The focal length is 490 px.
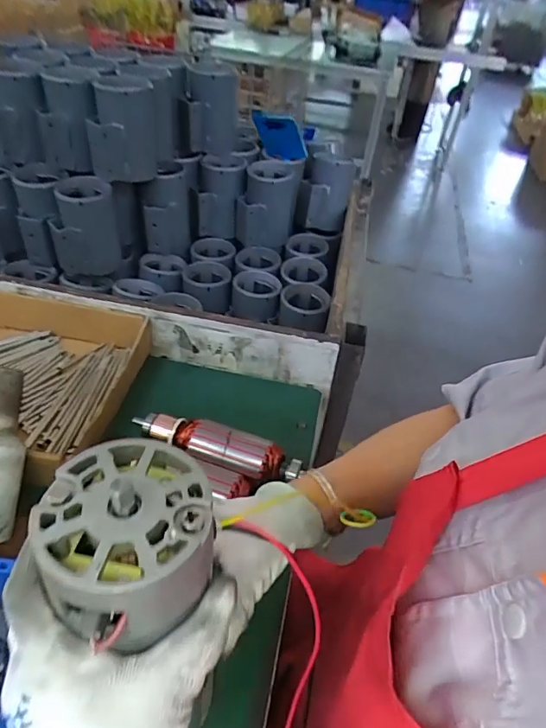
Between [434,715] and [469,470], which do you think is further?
[469,470]

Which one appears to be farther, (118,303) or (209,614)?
(118,303)

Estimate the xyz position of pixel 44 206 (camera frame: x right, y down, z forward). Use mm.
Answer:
(-337, -233, 722)

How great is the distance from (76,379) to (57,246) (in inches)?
10.71

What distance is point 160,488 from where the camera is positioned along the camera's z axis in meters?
0.24

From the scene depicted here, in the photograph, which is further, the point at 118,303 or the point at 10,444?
the point at 118,303

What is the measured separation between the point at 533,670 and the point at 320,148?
0.92 meters

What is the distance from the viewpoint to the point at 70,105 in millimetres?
700

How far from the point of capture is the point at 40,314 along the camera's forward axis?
26.20 inches

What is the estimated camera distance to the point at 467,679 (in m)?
0.22

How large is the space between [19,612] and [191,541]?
9.1cm

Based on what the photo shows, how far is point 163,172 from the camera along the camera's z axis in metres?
0.80

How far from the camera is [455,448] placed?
0.31 meters

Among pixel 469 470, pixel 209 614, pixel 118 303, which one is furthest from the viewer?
pixel 118 303

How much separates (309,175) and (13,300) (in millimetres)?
539

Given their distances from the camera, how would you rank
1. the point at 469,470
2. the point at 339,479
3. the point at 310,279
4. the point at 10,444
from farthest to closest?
1. the point at 310,279
2. the point at 10,444
3. the point at 339,479
4. the point at 469,470

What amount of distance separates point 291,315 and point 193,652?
22.73 inches

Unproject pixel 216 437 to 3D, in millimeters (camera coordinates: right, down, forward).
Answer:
(-60, 78, 519)

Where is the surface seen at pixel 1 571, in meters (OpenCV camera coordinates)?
(-0.206, 0.158, 0.372)

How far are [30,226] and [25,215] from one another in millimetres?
17

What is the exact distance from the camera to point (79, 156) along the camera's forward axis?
28.87 inches

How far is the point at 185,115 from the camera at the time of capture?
80.3cm

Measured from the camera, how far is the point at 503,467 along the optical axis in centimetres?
25.8
